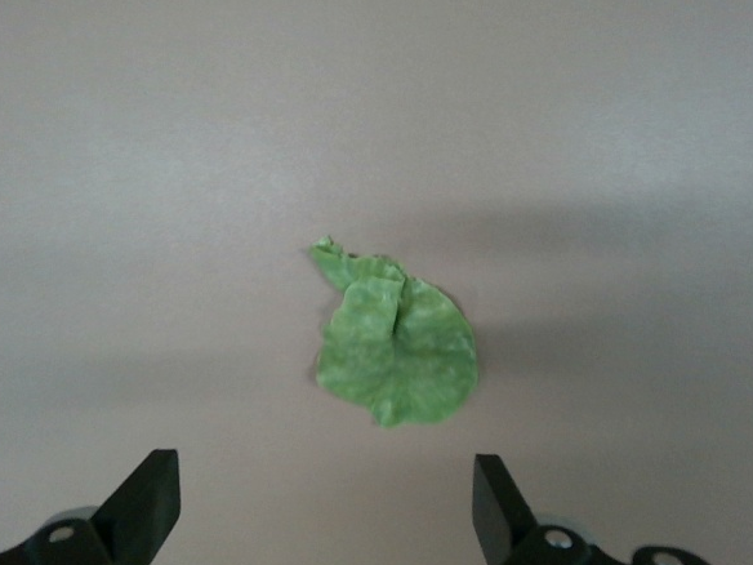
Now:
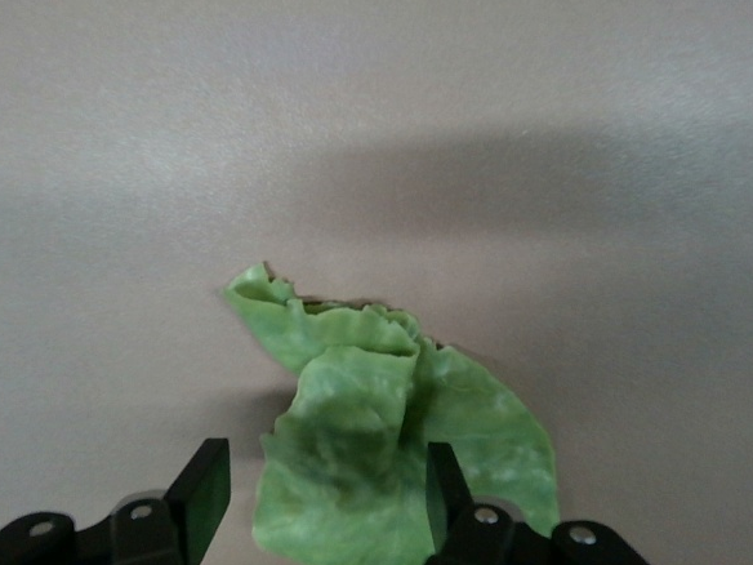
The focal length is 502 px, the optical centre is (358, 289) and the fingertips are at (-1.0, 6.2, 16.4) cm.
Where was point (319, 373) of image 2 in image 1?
[354, 290]
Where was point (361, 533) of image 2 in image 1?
[374, 375]
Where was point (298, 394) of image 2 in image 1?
[344, 301]
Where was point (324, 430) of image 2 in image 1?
[355, 320]
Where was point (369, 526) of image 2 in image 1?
[378, 372]
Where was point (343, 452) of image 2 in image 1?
[366, 329]
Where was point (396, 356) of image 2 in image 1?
[393, 281]
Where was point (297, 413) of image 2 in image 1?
[342, 311]
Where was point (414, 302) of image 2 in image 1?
[403, 256]
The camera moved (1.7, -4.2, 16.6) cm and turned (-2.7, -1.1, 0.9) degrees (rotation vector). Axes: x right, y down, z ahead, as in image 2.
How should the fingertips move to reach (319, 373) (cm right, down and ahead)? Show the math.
Same point in image 1: (354, 290)
Lens distortion: small
Corrected for the turn = (354, 290) rotated by (2.7, 1.1, -0.9) degrees = (363, 266)
Disparity in y = 266 - 373 = -107 px
Pixels from centre = 266 - 289 = -23 px
Depth = (focal length · move down - pixels from centre · move ahead) / disparity = (502 · (-4.2) - (-23) · 16.6) / (-107) = (-2108.4 - (-381.8)) / (-107) = -1726.6 / (-107) = 16.1 cm
Right of the camera = (x - centre x) · depth / focal length = (319 - 358) · 16.1 / 502 = -1.3 cm
Down from the camera = (y - centre y) · depth / focal length = (373 - 289) · 16.1 / 502 = 2.7 cm
From the fingertips = (right, down, depth) - fingertips = (-1.3, 2.7, 16.1) - (-1.0, 6.2, 16.4) = (-0.3, -3.5, -0.3) cm
Would closing now pinch that exact spot? no
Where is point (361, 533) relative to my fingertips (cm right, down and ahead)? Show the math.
Same point in image 1: (374, 375)
Lens distortion: small
Corrected for the turn = (374, 375) rotated by (2.7, 1.1, -0.9) degrees = (385, 351)
Disparity in y = 351 - 533 = -182 px
Pixels from centre = 351 - 289 = 62 px
Depth = (focal length · move down - pixels from centre · move ahead) / disparity = (502 · (-4.2) - 62 · 16.6) / (-182) = (-2108.4 - 1029.2) / (-182) = -3137.6 / (-182) = 17.2 cm
Right of the camera = (x - centre x) · depth / focal length = (361 - 358) · 17.2 / 502 = 0.1 cm
Down from the camera = (y - centre y) · depth / focal length = (533 - 289) · 17.2 / 502 = 8.4 cm
From the fingertips = (right, down, depth) - fingertips = (0.1, 8.4, 17.2) - (-1.0, 6.2, 16.4) = (1.1, 2.2, 0.8) cm
Would closing now pinch that exact spot? no
